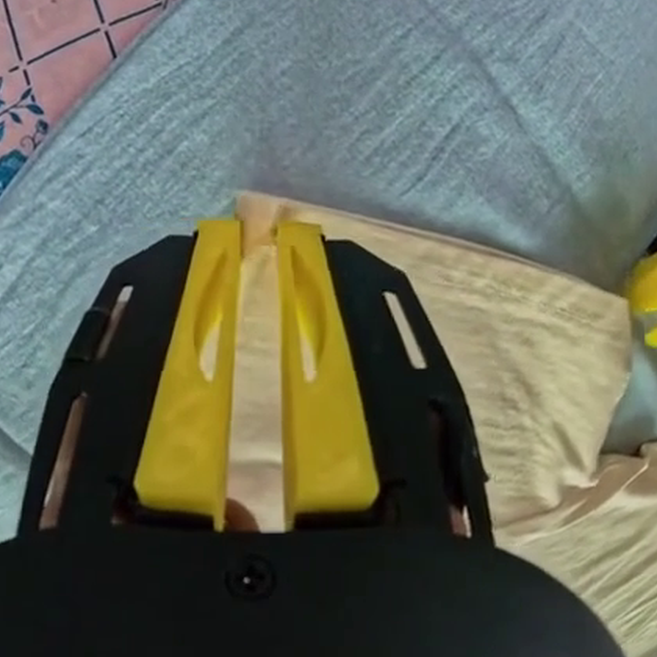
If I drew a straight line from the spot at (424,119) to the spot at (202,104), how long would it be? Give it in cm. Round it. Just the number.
10

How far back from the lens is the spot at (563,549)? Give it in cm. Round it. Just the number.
30

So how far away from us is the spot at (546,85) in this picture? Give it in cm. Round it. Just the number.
19

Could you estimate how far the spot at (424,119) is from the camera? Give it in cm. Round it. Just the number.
19

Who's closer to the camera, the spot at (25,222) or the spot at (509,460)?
spot at (25,222)

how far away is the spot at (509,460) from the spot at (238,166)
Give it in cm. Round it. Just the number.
22

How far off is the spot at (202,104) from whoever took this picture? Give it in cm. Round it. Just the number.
17

